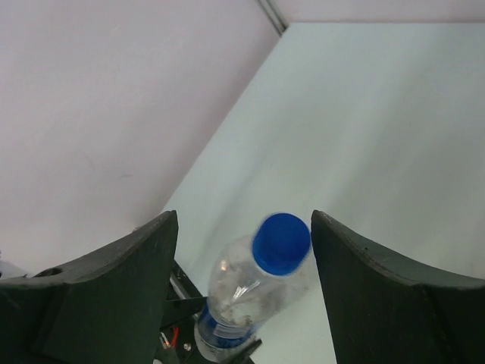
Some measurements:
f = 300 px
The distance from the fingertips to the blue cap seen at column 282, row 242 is 0.024 m.
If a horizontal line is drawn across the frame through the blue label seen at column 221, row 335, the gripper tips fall above it.
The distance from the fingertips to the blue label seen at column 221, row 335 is 0.151 m.
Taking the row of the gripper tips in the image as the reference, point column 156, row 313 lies below it.
